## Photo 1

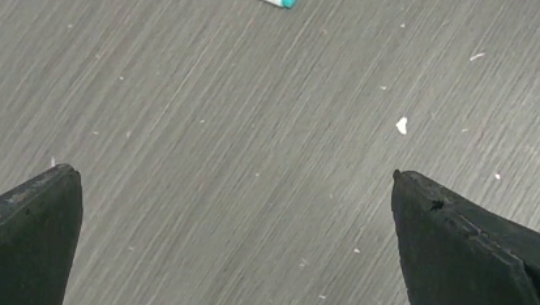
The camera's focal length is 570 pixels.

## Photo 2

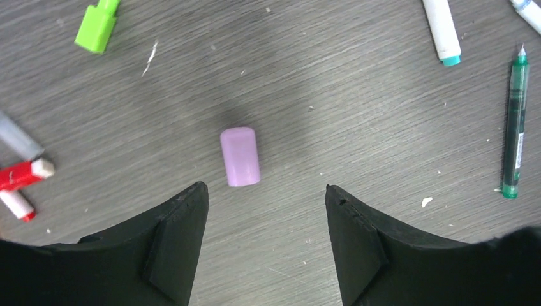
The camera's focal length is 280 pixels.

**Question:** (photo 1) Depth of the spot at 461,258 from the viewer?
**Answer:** 105 mm.

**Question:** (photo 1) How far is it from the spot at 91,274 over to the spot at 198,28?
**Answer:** 183 mm.

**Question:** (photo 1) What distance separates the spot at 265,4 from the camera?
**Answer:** 389 mm.

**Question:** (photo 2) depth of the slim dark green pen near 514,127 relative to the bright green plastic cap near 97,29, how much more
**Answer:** 45 mm.

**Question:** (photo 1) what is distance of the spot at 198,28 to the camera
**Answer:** 395 mm.

